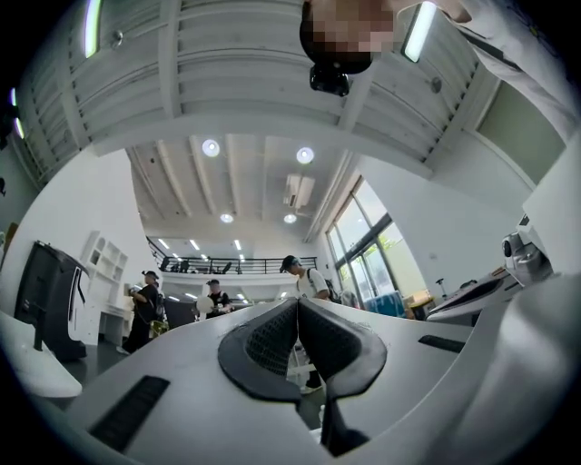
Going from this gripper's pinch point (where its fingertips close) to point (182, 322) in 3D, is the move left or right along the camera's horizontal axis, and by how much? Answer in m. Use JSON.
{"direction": "left", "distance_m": 1.069}

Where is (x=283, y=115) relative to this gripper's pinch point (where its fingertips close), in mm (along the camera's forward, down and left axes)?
(988, -1168, 102)

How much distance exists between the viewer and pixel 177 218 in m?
5.980

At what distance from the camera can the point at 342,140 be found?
1.272 meters

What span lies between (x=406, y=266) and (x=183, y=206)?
856.2cm

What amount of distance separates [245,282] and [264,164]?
465.6cm

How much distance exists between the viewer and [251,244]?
21.634 ft

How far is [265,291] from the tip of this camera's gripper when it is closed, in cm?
706.7

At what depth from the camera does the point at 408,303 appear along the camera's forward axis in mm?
2026

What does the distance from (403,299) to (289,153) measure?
5.249 m

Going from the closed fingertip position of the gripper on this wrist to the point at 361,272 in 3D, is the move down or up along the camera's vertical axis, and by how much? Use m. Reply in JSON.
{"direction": "down", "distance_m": 1.267}

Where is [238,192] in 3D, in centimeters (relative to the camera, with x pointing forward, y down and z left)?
(566.9, -166.3, 241.9)

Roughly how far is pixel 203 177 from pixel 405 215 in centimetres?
662.2

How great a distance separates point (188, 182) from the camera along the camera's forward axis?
4821 millimetres

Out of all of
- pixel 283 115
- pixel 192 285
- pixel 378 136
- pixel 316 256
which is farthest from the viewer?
pixel 316 256

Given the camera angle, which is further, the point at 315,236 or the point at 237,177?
the point at 315,236

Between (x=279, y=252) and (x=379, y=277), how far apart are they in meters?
4.458

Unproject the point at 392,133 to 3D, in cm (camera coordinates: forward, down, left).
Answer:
(141.1, -133.9, -136.7)

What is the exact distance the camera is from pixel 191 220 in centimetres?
615.0

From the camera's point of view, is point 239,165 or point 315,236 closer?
point 239,165

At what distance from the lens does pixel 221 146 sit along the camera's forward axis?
13.305 feet

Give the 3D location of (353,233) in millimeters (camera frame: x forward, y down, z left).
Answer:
(4511, 106, -2074)

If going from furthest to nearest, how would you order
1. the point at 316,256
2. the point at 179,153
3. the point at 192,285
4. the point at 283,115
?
1. the point at 316,256
2. the point at 192,285
3. the point at 179,153
4. the point at 283,115

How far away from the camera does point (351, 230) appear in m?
4.633

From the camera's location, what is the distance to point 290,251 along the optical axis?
22.054 feet

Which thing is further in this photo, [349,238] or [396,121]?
[349,238]

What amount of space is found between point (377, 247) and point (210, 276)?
6130 mm
